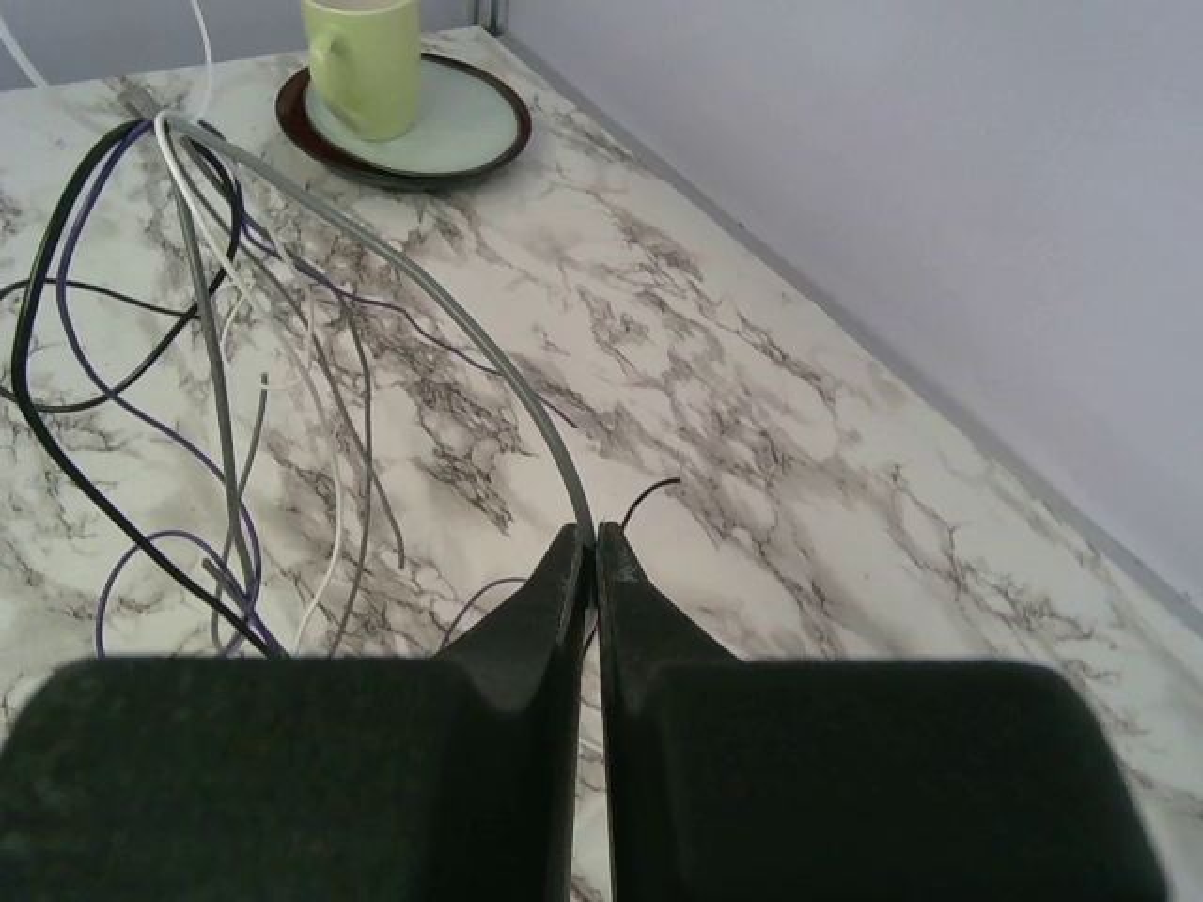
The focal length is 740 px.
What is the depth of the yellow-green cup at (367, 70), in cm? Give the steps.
Actual size ≈ 8.1 cm
Endpoints: (311, 70), (418, 70)
Size in the image = 418 − 311 = 107 px
Depth = focal length × actual size ÷ size in the image = 740 × 8.1 ÷ 107 = 56.0 cm
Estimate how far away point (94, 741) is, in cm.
3.1
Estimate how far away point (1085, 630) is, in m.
0.434
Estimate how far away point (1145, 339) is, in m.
0.452
